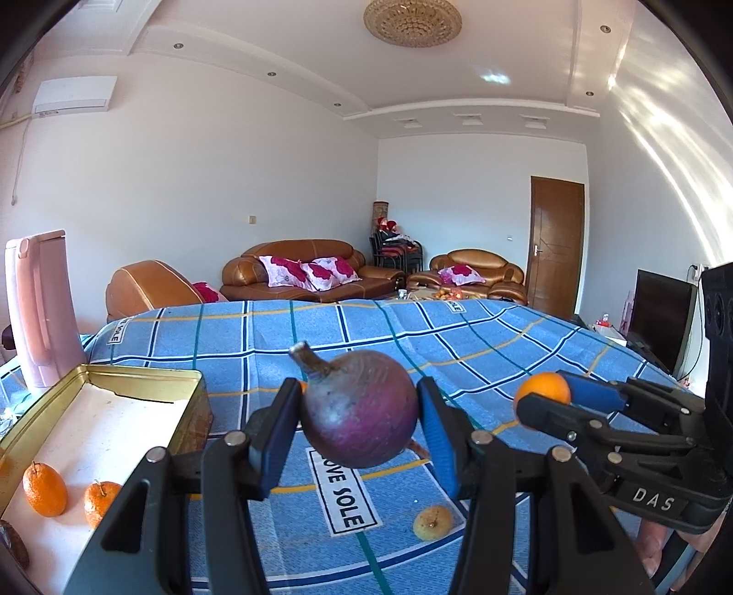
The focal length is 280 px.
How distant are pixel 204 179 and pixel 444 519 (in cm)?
291.0

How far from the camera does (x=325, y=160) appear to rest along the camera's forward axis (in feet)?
11.359

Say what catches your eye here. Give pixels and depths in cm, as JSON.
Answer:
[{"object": "blue checked tablecloth", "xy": [458, 334], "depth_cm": 47.0}, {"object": "round purple fruit", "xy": [362, 410], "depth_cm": 9.3}, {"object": "small yellow fruit", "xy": [433, 522], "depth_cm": 13.6}, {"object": "gold tin box", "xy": [137, 382], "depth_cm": 24.1}]

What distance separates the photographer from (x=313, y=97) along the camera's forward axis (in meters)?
2.824

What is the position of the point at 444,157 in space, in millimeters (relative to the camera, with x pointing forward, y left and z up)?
(3863, -1390, 2505)

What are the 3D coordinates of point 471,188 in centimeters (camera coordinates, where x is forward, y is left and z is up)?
(377.0, -174.9, 192.0)

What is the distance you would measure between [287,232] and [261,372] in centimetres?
310.7

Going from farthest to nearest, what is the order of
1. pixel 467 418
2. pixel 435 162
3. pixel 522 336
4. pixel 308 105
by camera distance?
pixel 435 162
pixel 308 105
pixel 522 336
pixel 467 418

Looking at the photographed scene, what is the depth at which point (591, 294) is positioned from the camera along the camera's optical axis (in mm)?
3017

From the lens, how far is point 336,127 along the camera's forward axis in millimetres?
3460

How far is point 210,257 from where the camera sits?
243.8 centimetres

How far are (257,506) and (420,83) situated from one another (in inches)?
149.64

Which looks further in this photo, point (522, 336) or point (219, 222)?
point (219, 222)

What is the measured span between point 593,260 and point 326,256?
12.451 ft

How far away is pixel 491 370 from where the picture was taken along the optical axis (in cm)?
37.8

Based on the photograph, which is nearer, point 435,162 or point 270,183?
point 270,183

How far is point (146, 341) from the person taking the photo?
0.344m

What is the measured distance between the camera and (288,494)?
177 millimetres
